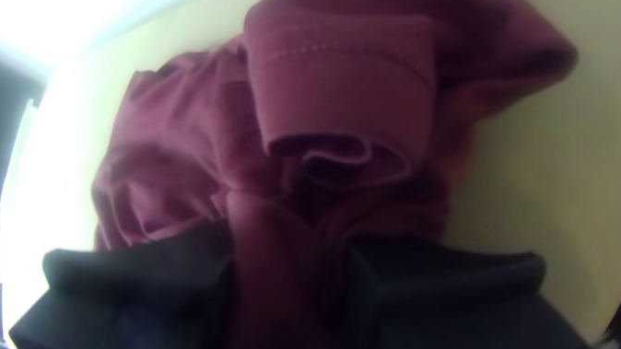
Does the camera see the spot at pixel x=61, y=60 at a greater distance than the spot at pixel x=522, y=23? Return a boolean. -> true
Is the spot at pixel x=64, y=69 less than 40 inches from the camera? Return a boolean. -> true
Assess if the spot at pixel x=96, y=26 is at a larger distance from the camera than the spot at pixel x=515, y=136. Return a boolean. -> true
